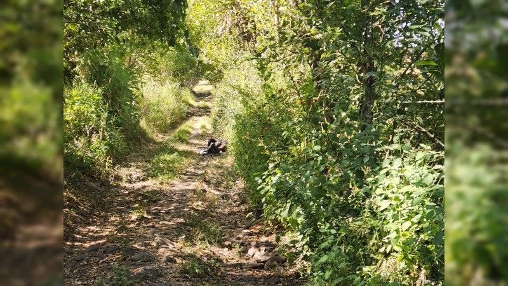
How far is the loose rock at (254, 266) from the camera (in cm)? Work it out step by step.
Endpoints: (243, 266), (264, 265)
Physical size ≈ 27.6 cm
Size in the image = √((264 - 243)² + (266 - 265)²) = 21 px
Focal length ≈ 370 px
Distance from the camera = focal length × physical size / size in the image = 370 × 27.6 / 21 = 486.3 cm
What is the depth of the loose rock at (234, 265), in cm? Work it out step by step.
Endpoints: (226, 266), (244, 264)
Physical size ≈ 25.5 cm
Size in the image = √((244 - 226)² + (266 - 264)²) = 18 px
Distance from the camera = focal length × physical size / size in the image = 370 × 25.5 / 18 = 524.2 cm
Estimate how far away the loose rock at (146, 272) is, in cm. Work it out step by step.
Endpoints: (135, 271), (159, 272)
Physical size ≈ 27.7 cm
Size in the image = √((159 - 135)² + (272 - 271)²) = 24 px
Distance from the camera = focal length × physical size / size in the image = 370 × 27.7 / 24 = 427.0 cm
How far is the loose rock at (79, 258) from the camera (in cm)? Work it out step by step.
Endpoints: (72, 259), (85, 256)
Physical size ≈ 17.9 cm
Size in the image = √((85 - 72)² + (259 - 256)²) = 13 px
Distance from the camera = focal length × physical size / size in the image = 370 × 17.9 / 13 = 509.5 cm
